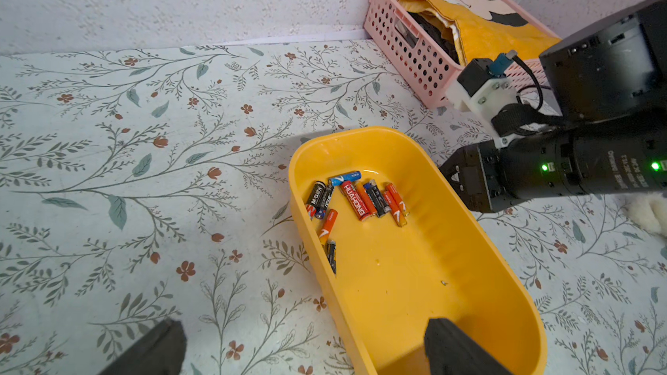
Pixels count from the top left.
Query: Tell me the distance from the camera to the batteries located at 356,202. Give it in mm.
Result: It's roughly 302mm from the lens.
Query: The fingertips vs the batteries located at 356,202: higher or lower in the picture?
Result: In the picture, the fingertips appear lower than the batteries located at 356,202.
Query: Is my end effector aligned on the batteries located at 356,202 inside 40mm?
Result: no
